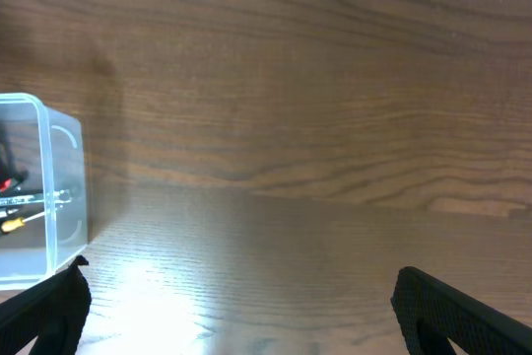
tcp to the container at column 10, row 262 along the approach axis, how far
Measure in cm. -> 24.4
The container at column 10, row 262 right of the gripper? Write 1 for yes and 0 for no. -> 0
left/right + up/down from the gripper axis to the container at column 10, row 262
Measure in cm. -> left: 29.0; down: 19.4
